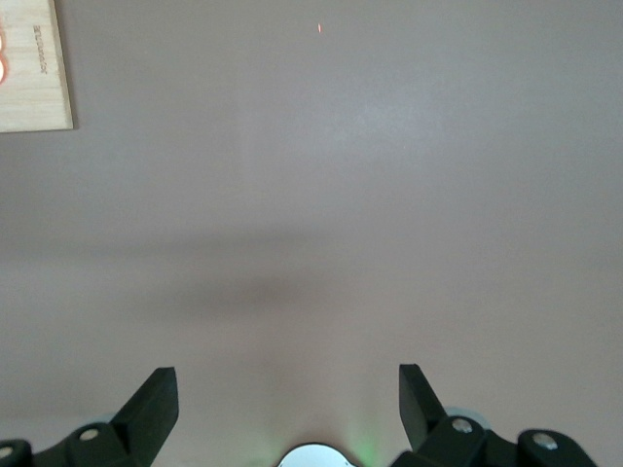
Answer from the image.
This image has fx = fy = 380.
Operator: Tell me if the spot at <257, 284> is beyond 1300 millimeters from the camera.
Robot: No
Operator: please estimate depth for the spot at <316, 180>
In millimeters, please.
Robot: 634 millimeters
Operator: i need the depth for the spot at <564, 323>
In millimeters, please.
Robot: 667 millimeters
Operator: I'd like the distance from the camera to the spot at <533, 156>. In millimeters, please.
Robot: 618 millimeters
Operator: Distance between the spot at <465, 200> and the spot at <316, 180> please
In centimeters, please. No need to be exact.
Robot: 25 centimeters
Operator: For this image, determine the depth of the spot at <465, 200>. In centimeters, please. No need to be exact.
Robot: 63 centimeters
